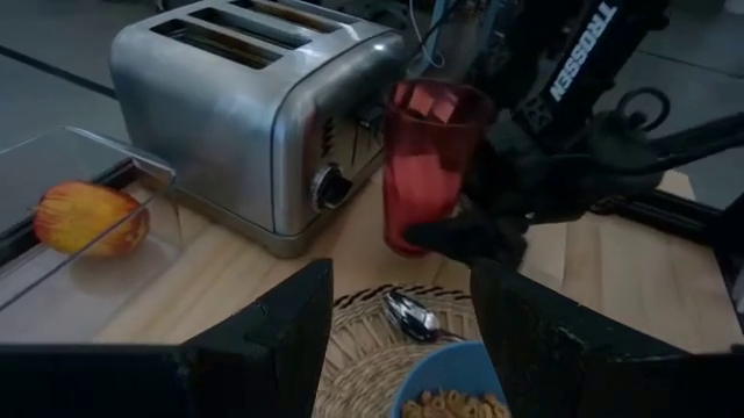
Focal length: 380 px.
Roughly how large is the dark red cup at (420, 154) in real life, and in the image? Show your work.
True size ≈ 16.4 cm
Edge pixels: (385, 242), (450, 83)
Apparent size = √((450 − 385)² + (242 − 83)²) = 172 px
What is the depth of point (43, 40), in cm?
262.6
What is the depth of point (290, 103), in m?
0.32
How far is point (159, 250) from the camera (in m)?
0.40
